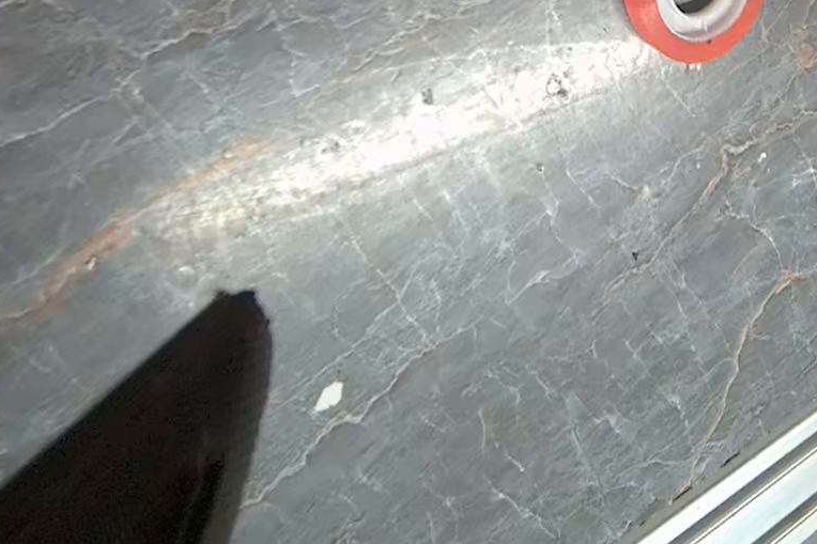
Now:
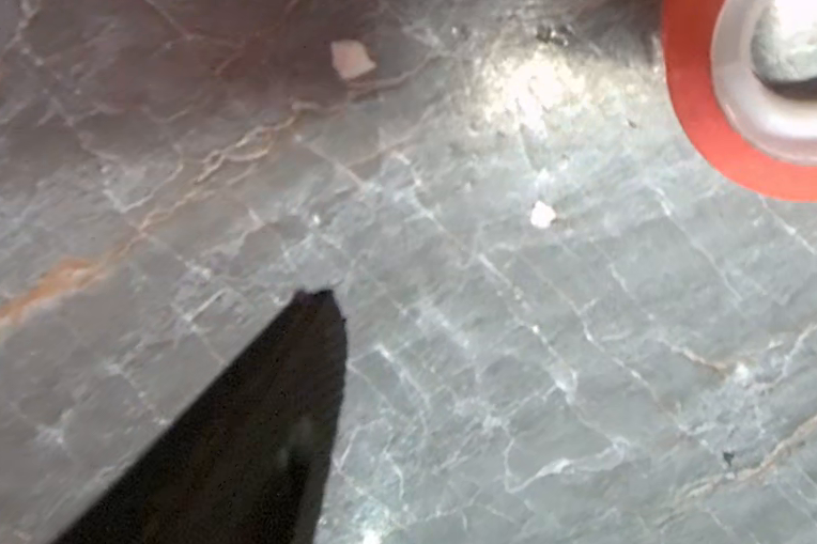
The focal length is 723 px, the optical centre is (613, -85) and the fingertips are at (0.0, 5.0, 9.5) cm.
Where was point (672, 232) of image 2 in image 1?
[618, 96]
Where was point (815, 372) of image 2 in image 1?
[682, 187]
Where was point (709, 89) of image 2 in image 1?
[652, 0]
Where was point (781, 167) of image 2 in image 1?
[680, 43]
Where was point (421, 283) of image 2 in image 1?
[478, 140]
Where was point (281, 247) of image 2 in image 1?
[396, 119]
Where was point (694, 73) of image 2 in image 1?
out of view
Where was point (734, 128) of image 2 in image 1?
[662, 21]
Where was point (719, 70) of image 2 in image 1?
out of view
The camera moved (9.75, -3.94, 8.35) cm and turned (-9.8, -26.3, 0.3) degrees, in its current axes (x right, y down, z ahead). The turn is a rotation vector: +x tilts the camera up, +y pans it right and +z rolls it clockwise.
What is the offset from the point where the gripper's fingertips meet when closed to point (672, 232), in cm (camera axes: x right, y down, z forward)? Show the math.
Match in image 1: (618, 96)
Lens distortion: small
Corrected for the turn = (618, 96) rotated by (9.8, 26.3, -0.3) degrees = (972, -21)
Disparity in x = 972 - 672 = 300 px
Pixels from centre = 972 - 613 = 359 px
Depth = (focal length * move right - pixels from centre * move ahead) / disparity = (723 * 9.75 - 359 * 8.35) / 300 = (7049.25 - 2997.65) / 300 = 4051.6 / 300 = 13.5 cm
Right of the camera: about 1.1 cm
Down from the camera: about 5.5 cm
From the fingertips = (right, down, depth) - fingertips = (1.1, 5.5, 13.5) - (0.0, 5.0, 9.5) = (1.1, 0.5, 4.0) cm
Would the fingertips close on that exact spot? no
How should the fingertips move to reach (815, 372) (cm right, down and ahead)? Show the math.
Match in image 1: (682, 187)
Lens distortion: small
Corrected for the turn = (682, 187) rotated by (9.8, 26.3, -0.3) degrees = (1048, 82)
Disparity in y = 82 - 372 = -290 px
Pixels from centre = 82 - (-85) = 167 px
Depth = (focal length * move down - pixels from centre * move ahead) / disparity = (723 * (-3.94) - 167 * 8.35) / (-290) = (-2848.62 - 1394.45) / (-290) = -4243.07 / (-290) = 14.6 cm
Right of the camera: about 4.1 cm
Down from the camera: about 8.7 cm
From the fingertips = (right, down, depth) - fingertips = (4.1, 8.7, 14.6) - (0.0, 5.0, 9.5) = (4.1, 3.7, 5.1) cm
Would the fingertips close on that exact spot? no
